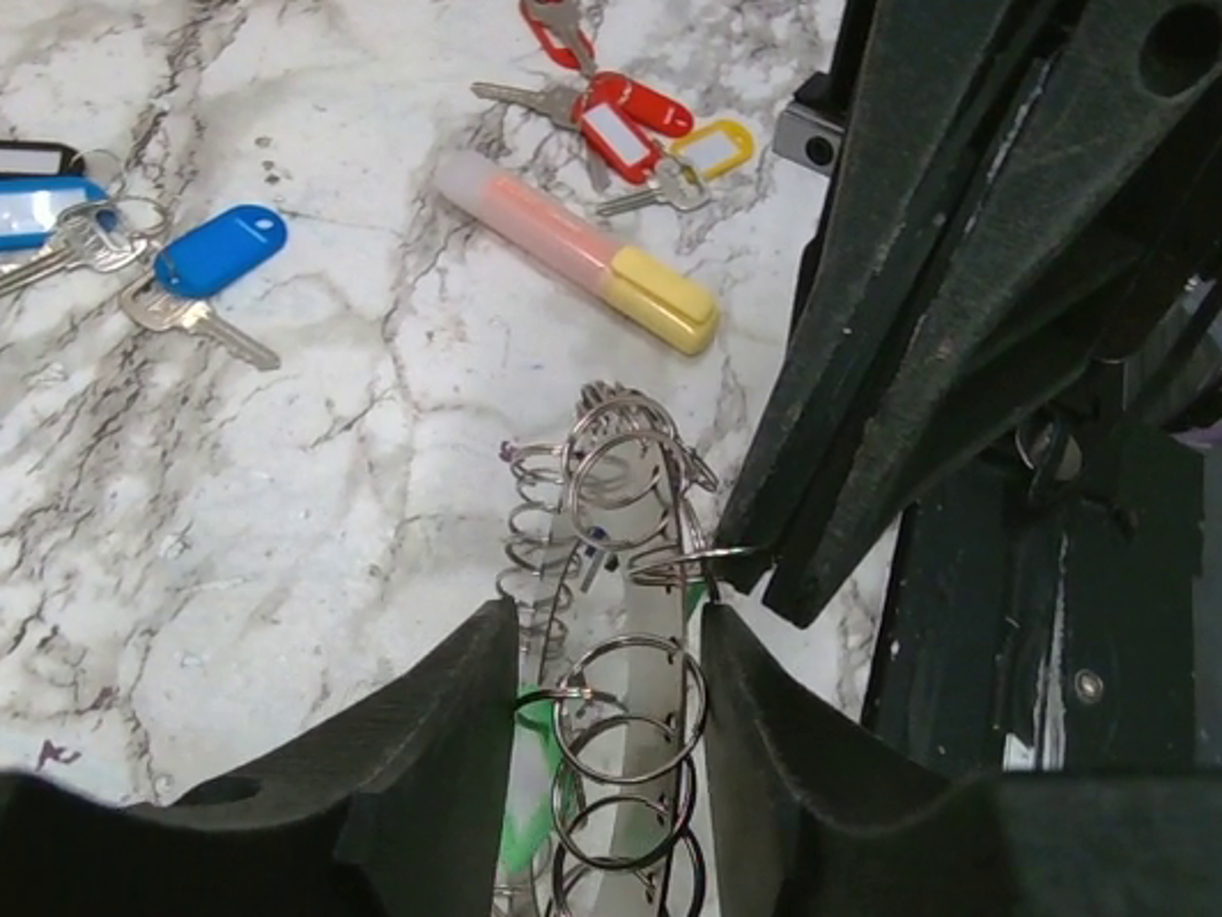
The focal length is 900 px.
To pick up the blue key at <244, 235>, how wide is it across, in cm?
2.2 cm
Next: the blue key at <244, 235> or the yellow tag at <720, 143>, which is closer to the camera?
the blue key
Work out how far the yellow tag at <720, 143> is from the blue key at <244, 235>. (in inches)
8.1 in
